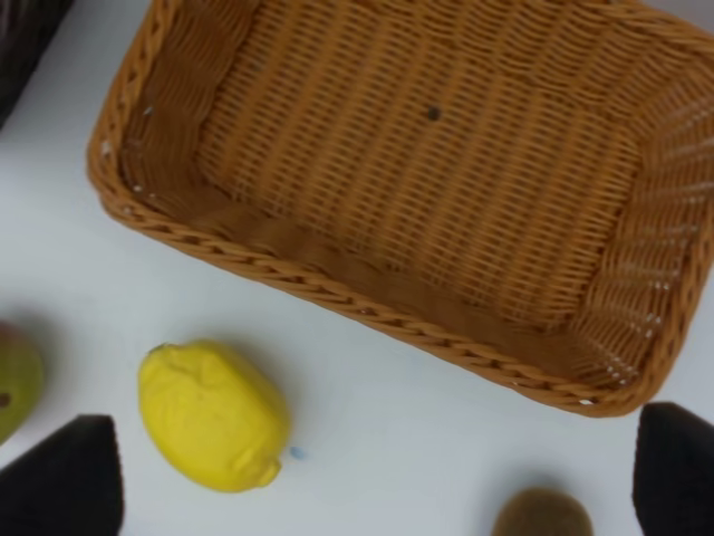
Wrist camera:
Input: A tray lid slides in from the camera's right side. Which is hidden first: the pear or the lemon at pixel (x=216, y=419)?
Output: the lemon
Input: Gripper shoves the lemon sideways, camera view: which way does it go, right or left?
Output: left
